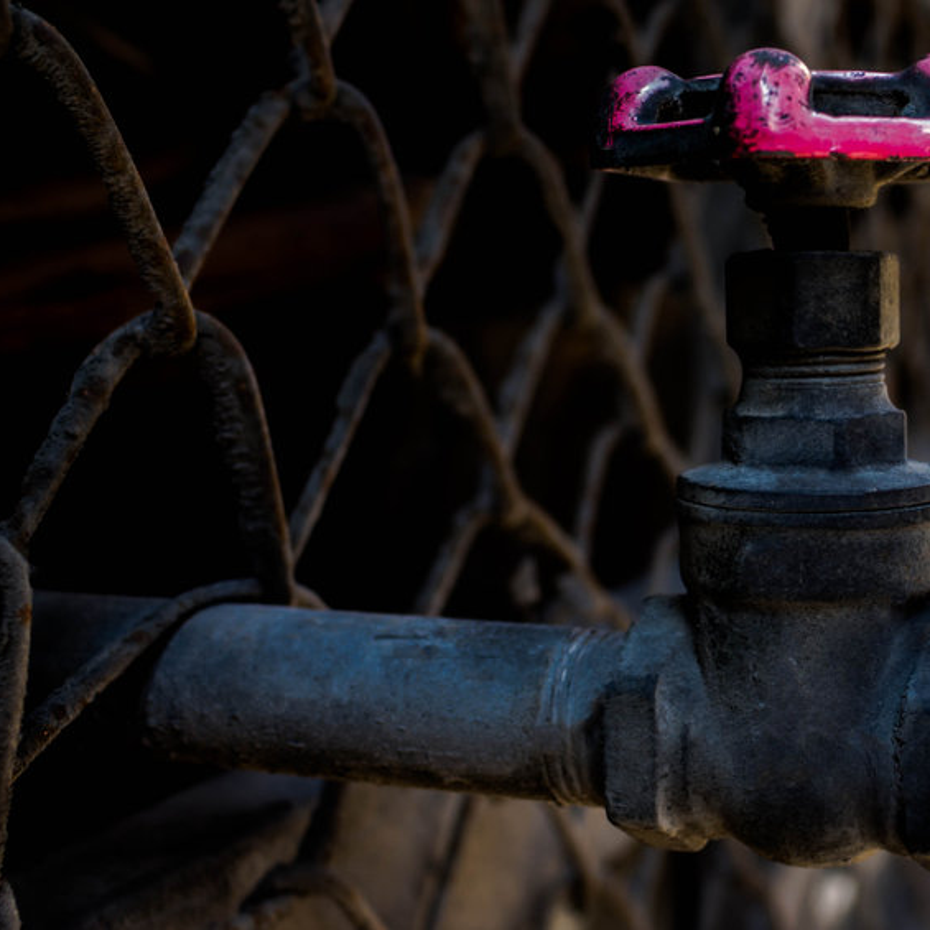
Does the metal pipe measure wider than 0.04 m across? Return JSON.
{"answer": false}
